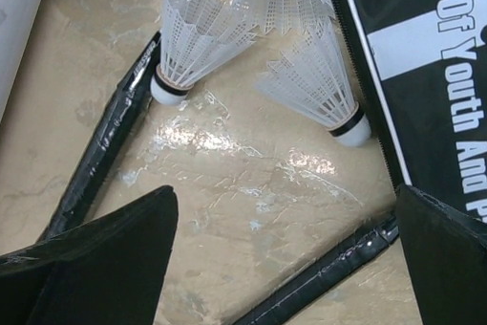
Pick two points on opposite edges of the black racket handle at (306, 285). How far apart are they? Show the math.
True span: about 2.2 cm
Edge pixels: (297, 273), (316, 298)
Span in pixels = sqrt((316 - 297)^2 + (298 - 273)^2) = 31 px
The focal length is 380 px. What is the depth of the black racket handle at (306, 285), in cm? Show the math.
Distance = focal length * true span / span in pixels = 380 * 2.2 / 31 = 27.0 cm
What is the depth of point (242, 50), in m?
0.238
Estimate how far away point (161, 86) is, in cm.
25.1
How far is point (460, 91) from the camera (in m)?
0.221
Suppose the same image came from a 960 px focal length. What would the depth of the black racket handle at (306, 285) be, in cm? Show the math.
Distance = focal length * true span / span in pixels = 960 * 2.2 / 31 = 68.1 cm
